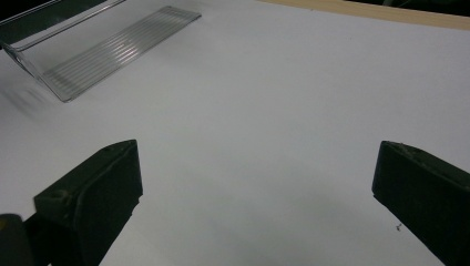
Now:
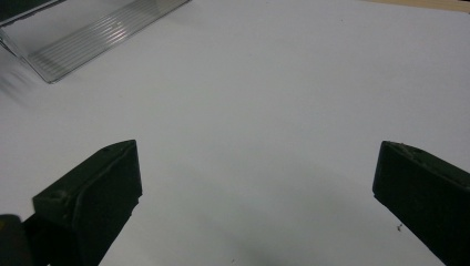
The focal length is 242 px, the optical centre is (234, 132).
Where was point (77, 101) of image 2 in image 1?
[91, 120]
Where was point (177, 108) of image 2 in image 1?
[191, 127]
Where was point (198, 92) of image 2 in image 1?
[212, 111]
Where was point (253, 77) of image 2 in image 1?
[266, 95]
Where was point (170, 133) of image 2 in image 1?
[185, 154]
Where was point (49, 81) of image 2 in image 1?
[64, 100]
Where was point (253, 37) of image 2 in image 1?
[264, 54]
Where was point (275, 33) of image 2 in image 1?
[286, 50]
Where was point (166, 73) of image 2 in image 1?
[179, 91]
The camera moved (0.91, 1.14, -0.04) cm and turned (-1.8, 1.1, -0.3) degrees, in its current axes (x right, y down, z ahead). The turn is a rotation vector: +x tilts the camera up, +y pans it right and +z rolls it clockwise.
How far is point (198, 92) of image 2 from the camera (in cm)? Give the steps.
In image 1: (212, 111)
Lens distortion: small
With the camera's turn undone = (212, 111) rotated by (1.8, -1.1, 0.3) degrees = (207, 103)
Disparity in y = 103 - 92 = 11 px
Pixels from centre = 103 - 132 = -29 px
Depth = (focal length · move down - pixels from centre · move ahead) / disparity = (242 · 1.14 - (-29) · (-0.04)) / 11 = (275.88 - 1.16) / 11 = 274.72 / 11 = 25.0 cm
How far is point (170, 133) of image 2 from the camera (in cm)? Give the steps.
In image 1: (185, 154)
Lens distortion: small
With the camera's turn undone = (185, 154) rotated by (1.8, -1.1, 0.3) degrees = (180, 146)
Disparity in y = 146 - 133 = 13 px
Pixels from centre = 146 - 132 = 14 px
Depth = (focal length · move down - pixels from centre · move ahead) / disparity = (242 · 1.14 - 14 · (-0.04)) / 13 = (275.88 - (-0.56)) / 13 = 276.44 / 13 = 21.3 cm
